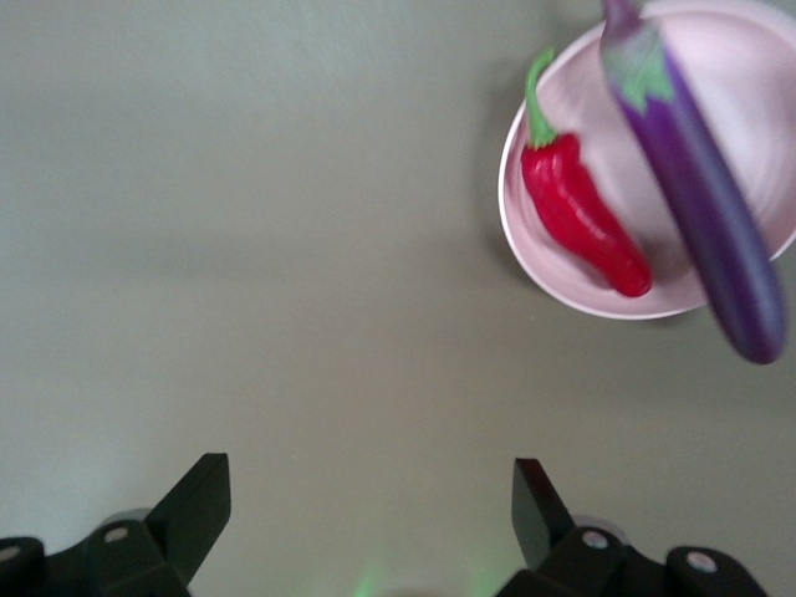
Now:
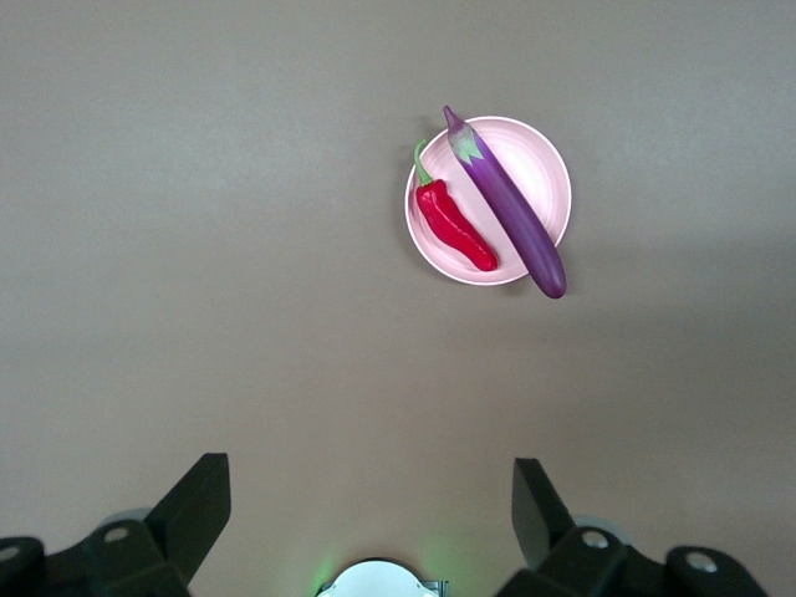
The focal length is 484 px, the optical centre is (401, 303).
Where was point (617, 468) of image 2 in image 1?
[772, 560]
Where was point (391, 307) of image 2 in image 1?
[459, 330]
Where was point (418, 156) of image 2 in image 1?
[534, 86]
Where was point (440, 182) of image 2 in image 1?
[570, 138]
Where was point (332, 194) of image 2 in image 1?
[371, 147]
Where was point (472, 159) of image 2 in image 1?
[648, 100]
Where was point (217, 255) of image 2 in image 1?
[193, 238]
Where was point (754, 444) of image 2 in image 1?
out of view
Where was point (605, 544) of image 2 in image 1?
on the gripper
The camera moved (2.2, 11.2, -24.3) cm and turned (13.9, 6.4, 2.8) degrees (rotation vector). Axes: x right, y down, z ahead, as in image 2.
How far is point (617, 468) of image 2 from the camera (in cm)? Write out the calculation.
Same point in image 1: (772, 560)
Lens distortion: small
With the camera's turn undone = (772, 560) rotated by (-13.9, -6.4, -2.8) degrees = (761, 684)
Disparity in y = 684 - 468 = 216 px
Pixels from centre = 684 - 303 = 381 px
Depth = (focal length * move down - pixels from centre * move ahead) / disparity = (484 * 11.2 - 381 * (-24.3)) / 216 = (5420.8 - (-9258.3)) / 216 = 14679.1 / 216 = 68.0 cm
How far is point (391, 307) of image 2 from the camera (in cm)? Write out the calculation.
Same point in image 1: (459, 330)
Lens distortion: small
With the camera's turn undone = (459, 330) rotated by (-13.9, -6.4, -2.8) degrees = (410, 450)
Disparity in y = 450 - 307 = 143 px
Pixels from centre = 450 - 303 = 147 px
Depth = (focal length * move down - pixels from centre * move ahead) / disparity = (484 * 11.2 - 147 * (-24.3)) / 143 = (5420.8 - (-3572.1)) / 143 = 8992.9 / 143 = 62.9 cm
